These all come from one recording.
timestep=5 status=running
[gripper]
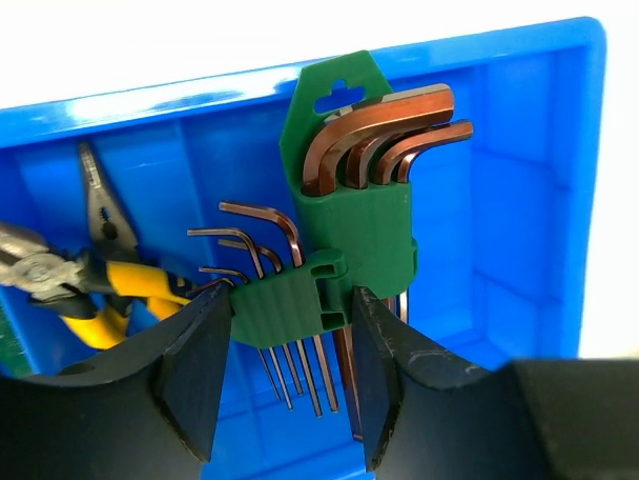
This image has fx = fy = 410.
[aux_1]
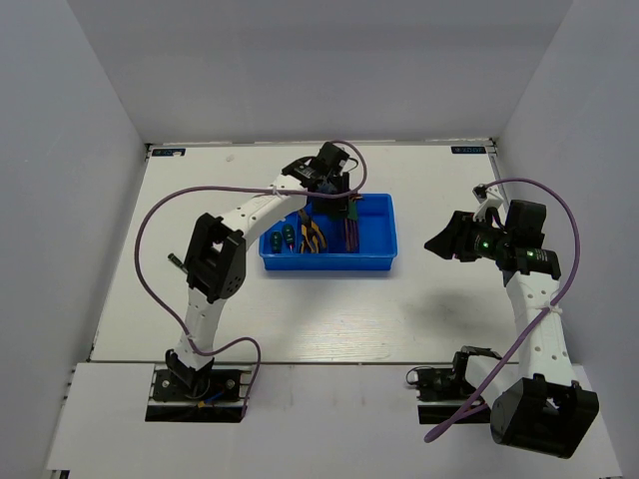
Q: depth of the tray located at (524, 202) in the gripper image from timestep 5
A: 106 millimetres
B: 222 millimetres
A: B
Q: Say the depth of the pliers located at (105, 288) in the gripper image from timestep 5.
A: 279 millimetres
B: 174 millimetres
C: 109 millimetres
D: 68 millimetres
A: B
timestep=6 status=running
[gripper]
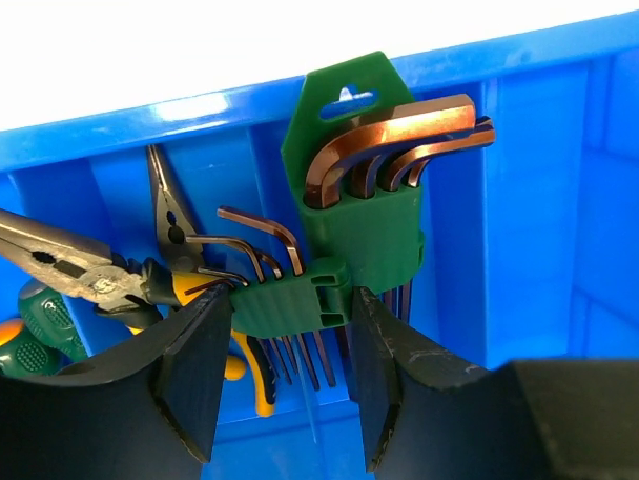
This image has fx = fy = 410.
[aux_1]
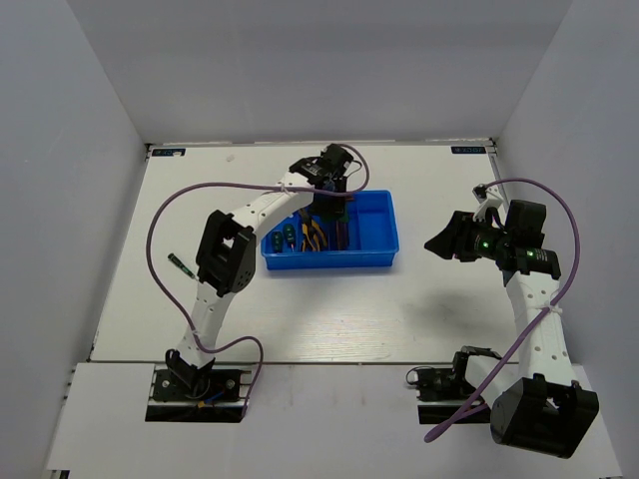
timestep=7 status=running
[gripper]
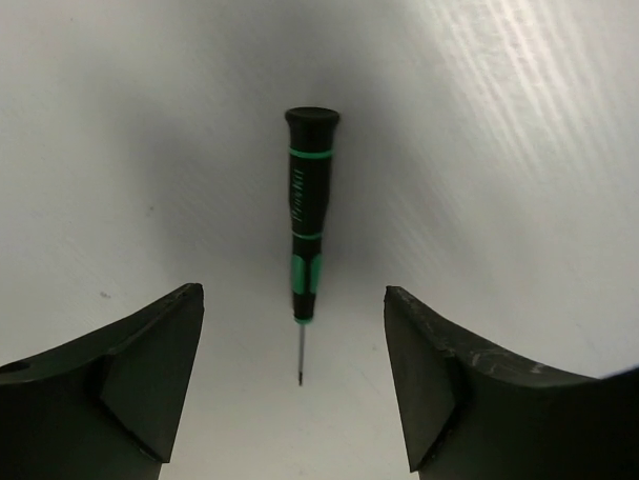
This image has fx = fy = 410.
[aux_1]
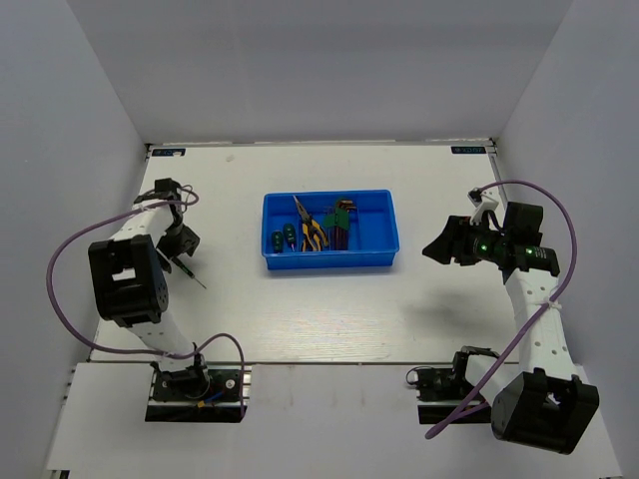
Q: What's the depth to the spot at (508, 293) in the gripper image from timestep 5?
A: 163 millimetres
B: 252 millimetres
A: B
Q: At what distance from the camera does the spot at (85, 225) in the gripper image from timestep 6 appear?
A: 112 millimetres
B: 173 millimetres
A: B
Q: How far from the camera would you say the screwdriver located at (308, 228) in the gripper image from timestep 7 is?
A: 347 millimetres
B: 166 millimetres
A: B
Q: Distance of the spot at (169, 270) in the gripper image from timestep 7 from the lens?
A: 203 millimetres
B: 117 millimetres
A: A
